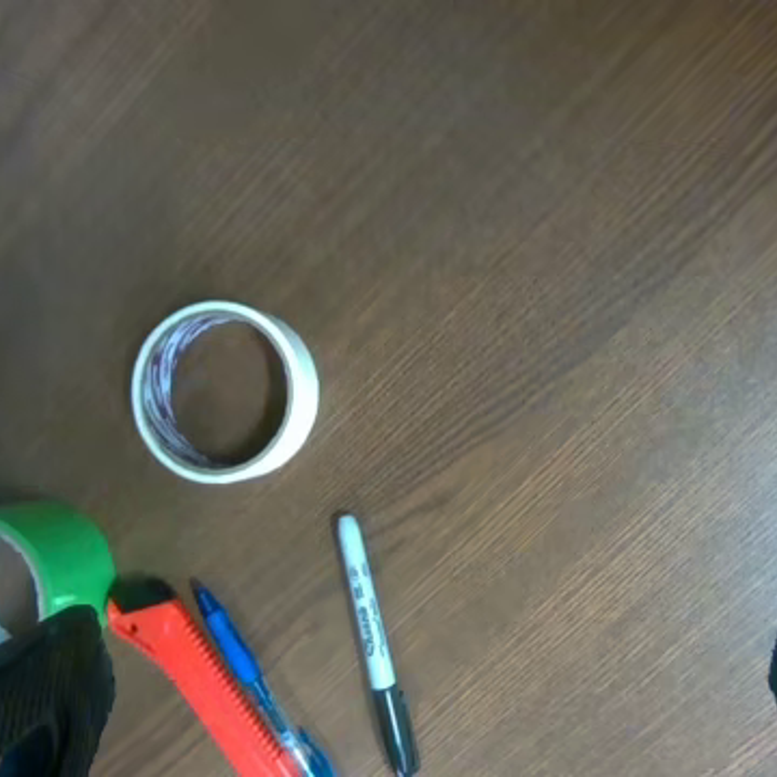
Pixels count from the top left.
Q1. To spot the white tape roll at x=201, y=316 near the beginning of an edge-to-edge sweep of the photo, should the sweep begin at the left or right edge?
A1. Left.

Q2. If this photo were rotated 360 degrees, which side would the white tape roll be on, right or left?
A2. Left.

